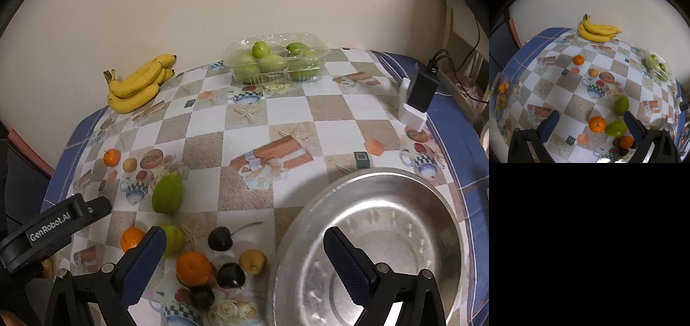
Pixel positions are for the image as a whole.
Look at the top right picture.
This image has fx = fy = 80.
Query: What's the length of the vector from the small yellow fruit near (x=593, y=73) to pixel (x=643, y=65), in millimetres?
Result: 250
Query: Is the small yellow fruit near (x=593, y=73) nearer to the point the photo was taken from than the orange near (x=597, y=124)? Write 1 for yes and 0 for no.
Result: 0
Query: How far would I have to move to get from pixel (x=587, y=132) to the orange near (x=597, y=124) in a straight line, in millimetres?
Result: 45
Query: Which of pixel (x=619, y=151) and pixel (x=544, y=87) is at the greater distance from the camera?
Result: pixel (x=544, y=87)
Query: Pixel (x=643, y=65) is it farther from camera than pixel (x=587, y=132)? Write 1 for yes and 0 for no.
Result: 1
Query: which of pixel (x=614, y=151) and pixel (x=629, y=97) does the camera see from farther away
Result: pixel (x=629, y=97)
